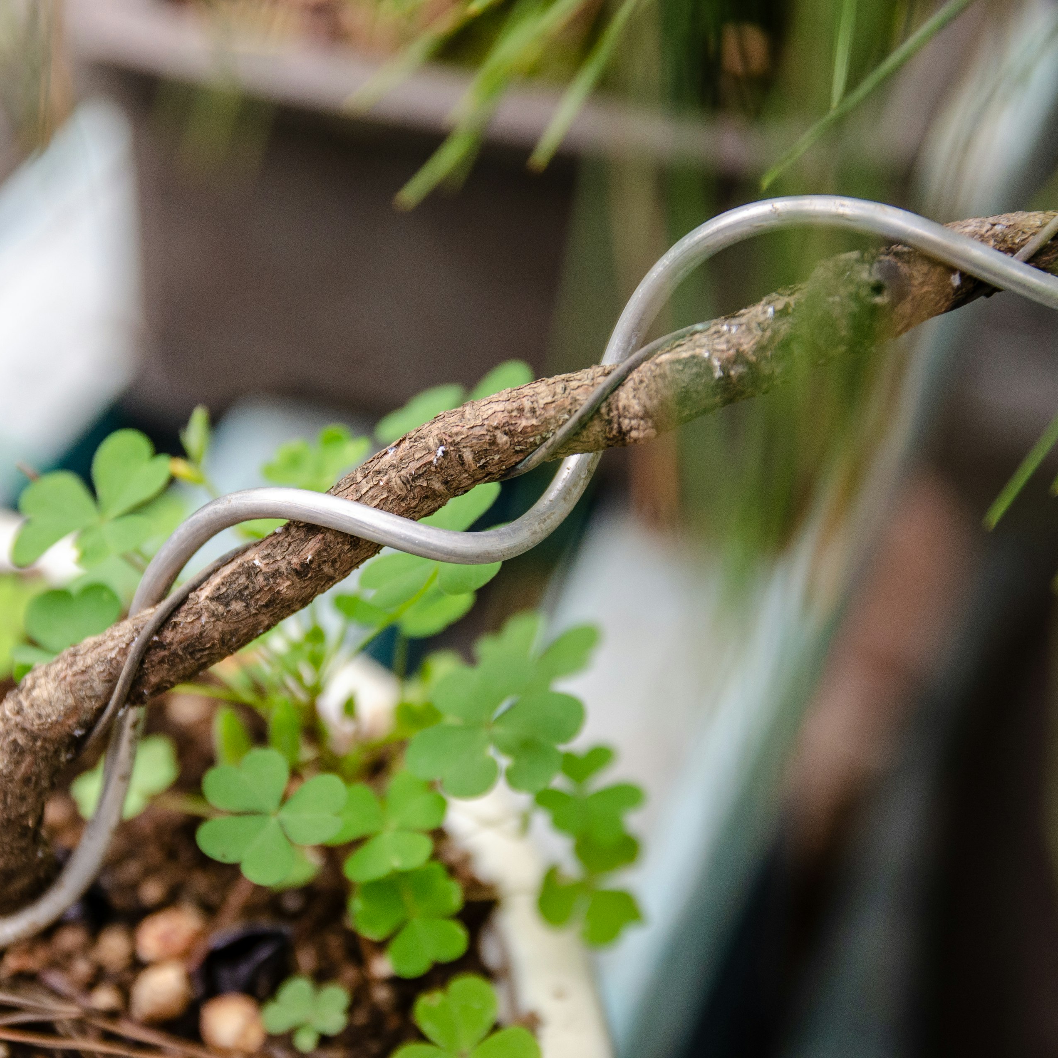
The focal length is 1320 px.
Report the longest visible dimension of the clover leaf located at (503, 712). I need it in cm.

2.5 centimetres

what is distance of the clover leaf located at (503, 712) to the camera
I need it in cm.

15.8 centimetres

